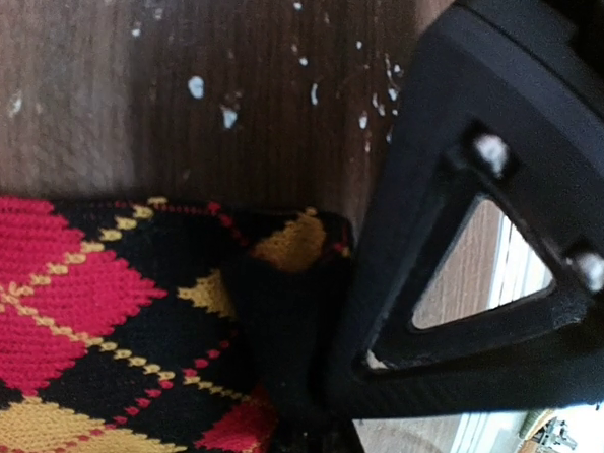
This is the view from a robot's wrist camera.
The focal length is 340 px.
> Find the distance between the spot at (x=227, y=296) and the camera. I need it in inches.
2.7
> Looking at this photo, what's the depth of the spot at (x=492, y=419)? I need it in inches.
10.3
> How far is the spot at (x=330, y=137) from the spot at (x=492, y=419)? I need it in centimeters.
32.9
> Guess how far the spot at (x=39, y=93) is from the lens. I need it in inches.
1.8
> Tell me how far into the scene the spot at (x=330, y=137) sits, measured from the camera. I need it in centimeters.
8.6
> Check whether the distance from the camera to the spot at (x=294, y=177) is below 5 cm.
No
